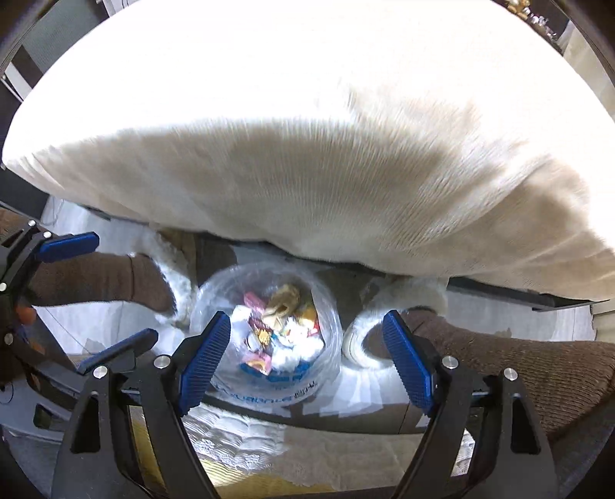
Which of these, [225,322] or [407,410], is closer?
[225,322]

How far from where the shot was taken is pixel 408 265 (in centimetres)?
18.7

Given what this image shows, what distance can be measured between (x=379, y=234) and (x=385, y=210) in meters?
0.03

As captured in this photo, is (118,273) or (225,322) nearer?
(225,322)

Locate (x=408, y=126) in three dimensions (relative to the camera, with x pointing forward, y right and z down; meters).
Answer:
(0.073, 0.039, -0.048)

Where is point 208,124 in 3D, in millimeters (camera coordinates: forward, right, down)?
(84, -41, -56)

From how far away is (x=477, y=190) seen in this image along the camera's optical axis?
0.08m

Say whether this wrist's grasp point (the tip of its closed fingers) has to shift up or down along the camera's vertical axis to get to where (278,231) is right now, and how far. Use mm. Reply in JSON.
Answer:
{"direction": "up", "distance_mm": 55}

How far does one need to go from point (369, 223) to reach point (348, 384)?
419 mm

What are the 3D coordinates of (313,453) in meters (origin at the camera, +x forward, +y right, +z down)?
(0.262, 0.014, 0.298)

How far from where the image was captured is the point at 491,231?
0.11 m

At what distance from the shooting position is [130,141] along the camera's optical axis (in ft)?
0.30

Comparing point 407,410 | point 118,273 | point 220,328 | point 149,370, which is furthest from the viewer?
point 407,410

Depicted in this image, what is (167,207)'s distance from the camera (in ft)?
0.56

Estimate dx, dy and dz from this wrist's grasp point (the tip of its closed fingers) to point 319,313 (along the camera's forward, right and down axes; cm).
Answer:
(23.6, 2.2, 5.6)

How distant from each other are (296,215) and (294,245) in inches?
2.11

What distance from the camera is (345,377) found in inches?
17.24

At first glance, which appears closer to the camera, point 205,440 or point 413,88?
point 413,88

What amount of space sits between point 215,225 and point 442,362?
0.19m

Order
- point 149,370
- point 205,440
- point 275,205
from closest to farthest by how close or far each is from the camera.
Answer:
point 149,370 → point 275,205 → point 205,440

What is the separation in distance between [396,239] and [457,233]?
0.134 ft

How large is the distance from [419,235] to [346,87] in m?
0.10

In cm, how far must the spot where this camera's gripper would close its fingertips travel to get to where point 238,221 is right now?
9.3

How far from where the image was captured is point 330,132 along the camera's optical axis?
81mm

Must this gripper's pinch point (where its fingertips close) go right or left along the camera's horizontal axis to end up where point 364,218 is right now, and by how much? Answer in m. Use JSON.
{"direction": "right", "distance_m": 0.033}

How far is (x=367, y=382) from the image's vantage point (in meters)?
0.43

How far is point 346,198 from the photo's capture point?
116 mm
